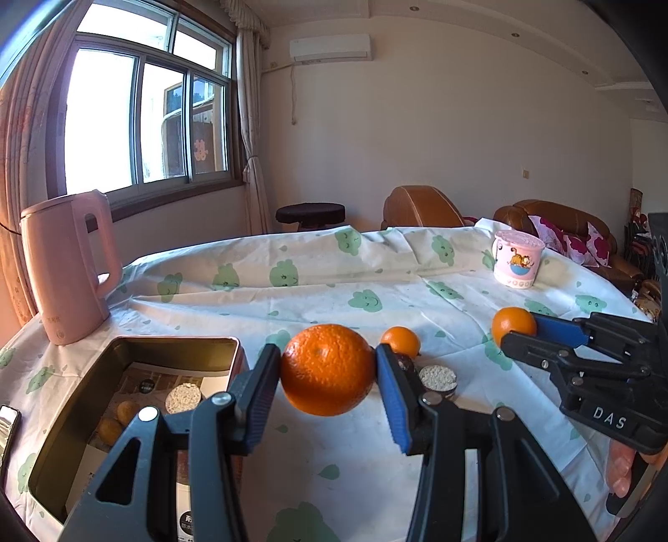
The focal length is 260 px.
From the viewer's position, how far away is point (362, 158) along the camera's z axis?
222.0cm

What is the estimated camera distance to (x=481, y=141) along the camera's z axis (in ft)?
6.29

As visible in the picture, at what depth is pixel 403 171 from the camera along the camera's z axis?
7.264 ft

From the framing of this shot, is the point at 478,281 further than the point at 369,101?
No

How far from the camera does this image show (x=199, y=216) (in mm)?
1582

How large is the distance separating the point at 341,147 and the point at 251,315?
2342 mm

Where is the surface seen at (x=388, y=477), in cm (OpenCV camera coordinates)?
(4.1, 12.6, 12.9)

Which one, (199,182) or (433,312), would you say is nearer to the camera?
(433,312)

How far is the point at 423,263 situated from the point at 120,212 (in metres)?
1.31

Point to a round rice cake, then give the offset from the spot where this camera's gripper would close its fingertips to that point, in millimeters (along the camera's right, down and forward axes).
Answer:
[183,398], offset (-106, 49, 24)

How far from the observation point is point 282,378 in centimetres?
10.9

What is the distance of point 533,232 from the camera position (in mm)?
1727

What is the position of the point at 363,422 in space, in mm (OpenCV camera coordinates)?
(28, 105, 173)

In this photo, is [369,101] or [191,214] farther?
[369,101]

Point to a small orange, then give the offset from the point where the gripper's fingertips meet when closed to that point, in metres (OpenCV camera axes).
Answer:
(401, 340), offset (0.069, 0.016, 0.093)

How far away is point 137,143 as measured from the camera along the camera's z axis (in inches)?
37.61

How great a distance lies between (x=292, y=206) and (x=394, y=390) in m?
2.32

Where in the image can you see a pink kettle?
[67, 271]

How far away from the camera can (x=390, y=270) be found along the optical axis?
404 millimetres

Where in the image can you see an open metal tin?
(83, 400)

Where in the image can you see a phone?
(8, 430)

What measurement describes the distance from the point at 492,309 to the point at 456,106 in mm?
2570
